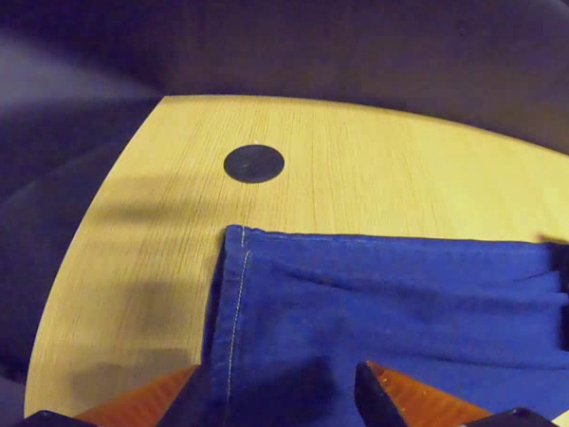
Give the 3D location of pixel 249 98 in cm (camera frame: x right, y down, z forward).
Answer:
(-4.4, -16.8, 36.2)

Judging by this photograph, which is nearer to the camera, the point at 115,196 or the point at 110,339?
the point at 110,339

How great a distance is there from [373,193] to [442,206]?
74 millimetres

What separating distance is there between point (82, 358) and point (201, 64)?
33.5 centimetres

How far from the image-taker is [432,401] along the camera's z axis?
88 millimetres

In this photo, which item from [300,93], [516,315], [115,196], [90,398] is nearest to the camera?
[90,398]

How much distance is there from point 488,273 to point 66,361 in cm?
34.5

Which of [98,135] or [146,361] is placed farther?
[98,135]

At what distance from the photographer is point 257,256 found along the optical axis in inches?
8.48

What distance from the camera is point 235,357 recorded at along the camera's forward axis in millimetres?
165

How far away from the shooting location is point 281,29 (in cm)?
24.4

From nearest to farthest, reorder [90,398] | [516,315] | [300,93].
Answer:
[90,398], [516,315], [300,93]

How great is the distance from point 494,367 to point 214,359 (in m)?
0.203

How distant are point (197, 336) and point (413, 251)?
17.7 cm

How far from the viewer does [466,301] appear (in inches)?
7.82

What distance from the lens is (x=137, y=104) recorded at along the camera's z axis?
342 millimetres

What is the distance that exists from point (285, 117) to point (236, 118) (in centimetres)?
5.7

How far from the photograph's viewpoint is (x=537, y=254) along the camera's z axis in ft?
0.765

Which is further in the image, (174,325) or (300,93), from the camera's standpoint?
(300,93)

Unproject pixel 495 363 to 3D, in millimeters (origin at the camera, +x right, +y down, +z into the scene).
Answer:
(160, 125, 160)

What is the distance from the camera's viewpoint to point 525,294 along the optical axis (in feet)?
0.662

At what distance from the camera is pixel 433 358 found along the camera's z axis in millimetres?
168

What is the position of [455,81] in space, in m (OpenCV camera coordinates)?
(0.195, -0.176, 0.278)
